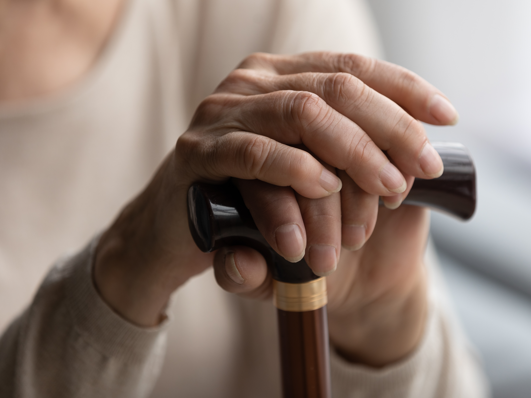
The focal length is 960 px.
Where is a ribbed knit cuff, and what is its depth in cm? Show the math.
Location: (105, 317)
Opposite edges: (62, 263), (145, 361)
Size in the image = sqrt((145 - 62)^2 + (361 - 263)^2) = 128 px
Real size: about 6.1 cm
Distance from the camera = focal length * real size / size in the image = 960 * 6.1 / 128 = 45.8 cm
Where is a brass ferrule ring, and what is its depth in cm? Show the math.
Location: (301, 295)
Opposite edges: (273, 298), (327, 293)
Size in the image = sqrt((327 - 273)^2 + (298 - 293)^2) = 54 px
Real size: about 2.3 cm
Distance from the camera = focal length * real size / size in the image = 960 * 2.3 / 54 = 40.9 cm
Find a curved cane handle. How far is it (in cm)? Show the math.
Location: (240, 229)
Opposite edges: (192, 233), (474, 183)
Size in the image = sqrt((474 - 192)^2 + (233 - 183)^2) = 286 px
Real size: about 12.0 cm
Distance from the camera = focal length * real size / size in the image = 960 * 12.0 / 286 = 40.3 cm
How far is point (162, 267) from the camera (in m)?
0.444
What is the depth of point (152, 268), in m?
0.443
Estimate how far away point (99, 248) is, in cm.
47.0
